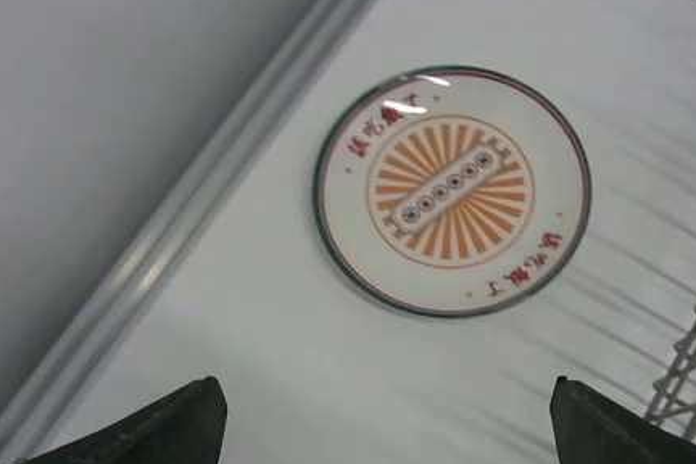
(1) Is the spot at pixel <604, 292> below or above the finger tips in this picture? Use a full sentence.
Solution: The spot at pixel <604, 292> appears above the finger tips in the picture.
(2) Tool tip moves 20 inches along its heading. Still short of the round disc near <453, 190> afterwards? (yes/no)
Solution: No
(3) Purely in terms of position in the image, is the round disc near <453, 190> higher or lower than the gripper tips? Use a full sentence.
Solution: In the image, the round disc near <453, 190> appears higher than the gripper tips.
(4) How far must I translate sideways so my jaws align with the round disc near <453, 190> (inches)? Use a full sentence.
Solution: The arm's lateral step to align the jaws with the round disc near <453, 190> is 1.5 inches to the right.
